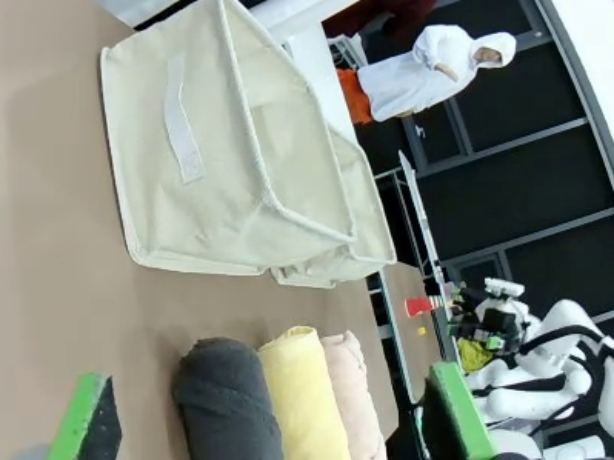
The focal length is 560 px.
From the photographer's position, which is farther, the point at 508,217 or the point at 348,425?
the point at 508,217

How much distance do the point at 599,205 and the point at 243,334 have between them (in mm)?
4510

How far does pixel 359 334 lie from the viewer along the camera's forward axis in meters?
1.091

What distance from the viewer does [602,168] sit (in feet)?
14.152

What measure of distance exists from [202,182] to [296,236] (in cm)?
11.7

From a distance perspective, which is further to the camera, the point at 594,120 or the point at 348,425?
the point at 594,120

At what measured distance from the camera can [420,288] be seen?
113.56 inches

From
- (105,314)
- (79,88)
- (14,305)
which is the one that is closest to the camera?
(14,305)

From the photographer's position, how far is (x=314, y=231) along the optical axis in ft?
1.703

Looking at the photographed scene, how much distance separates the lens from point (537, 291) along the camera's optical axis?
442.5 cm

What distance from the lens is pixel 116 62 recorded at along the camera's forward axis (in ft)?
1.578

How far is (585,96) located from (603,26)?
670mm

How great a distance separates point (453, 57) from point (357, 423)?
7.978 ft

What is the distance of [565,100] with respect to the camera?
4430 millimetres

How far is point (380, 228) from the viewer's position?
984 millimetres

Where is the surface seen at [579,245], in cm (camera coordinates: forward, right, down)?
(434.5, 230.9, 13.0)

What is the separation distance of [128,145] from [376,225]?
1.950 ft

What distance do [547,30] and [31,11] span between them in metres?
5.004

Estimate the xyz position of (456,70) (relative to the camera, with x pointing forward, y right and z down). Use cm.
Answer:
(278.5, 79.3, -83.4)

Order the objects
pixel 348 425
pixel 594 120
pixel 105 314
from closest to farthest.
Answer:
pixel 105 314, pixel 348 425, pixel 594 120

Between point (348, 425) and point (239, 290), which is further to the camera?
point (348, 425)

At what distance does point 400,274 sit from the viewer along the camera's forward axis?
8.212ft

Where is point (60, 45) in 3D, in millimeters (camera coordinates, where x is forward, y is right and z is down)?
(436, -213, -163)
